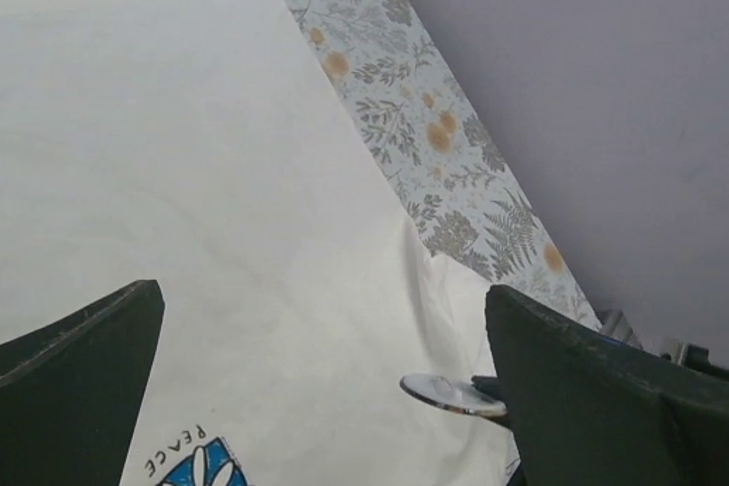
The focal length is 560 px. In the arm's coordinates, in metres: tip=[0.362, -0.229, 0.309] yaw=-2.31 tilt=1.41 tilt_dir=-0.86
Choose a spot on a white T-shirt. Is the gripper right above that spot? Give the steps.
White T-shirt: at (91, 139)
Going straight down, the gripper lands at: (68, 424)
Error right in the image ≈ -0.028 m (measured in the arm's xy plane; from this camera angle, the point appears right of the landing spot)
Error up in the image ≈ 0.209 m
Image right, in the arm's axes = (cos(yaw), sin(yaw)) = (cos(-2.31), sin(-2.31)) = (-0.674, -0.739)
Image up, in the arm's axes = (-sin(yaw), cos(yaw)) = (0.739, -0.674)
Move = error right · image right + error up · image up = -0.028 · (-0.674, -0.739) + 0.209 · (0.739, -0.674) = (0.173, -0.120) m
Goal = tip + move = (0.362, -0.229) + (0.173, -0.120) = (0.535, -0.349) m
Distance to move = √(0.173² + (-0.120)²) = 0.211 m
Lined up (within 0.02 m)? 0.211 ≥ 0.02, so no
